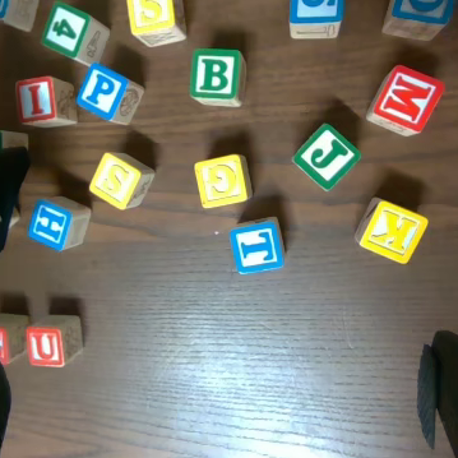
Input: From the camera's view, which of the two is not the rightmost: the wooden cube located at column 47, row 110 or the block located at column 124, row 176?
Output: The wooden cube.
Input: Would the test x > width / 2 evaluate to true for the wooden cube located at column 47, row 110?
Output: No.
Input: If someone at the camera is told to take the rightmost of the two, which do they pick, the block located at column 124, row 176 or the yellow-faced cube located at column 393, row 227?
Output: The yellow-faced cube.
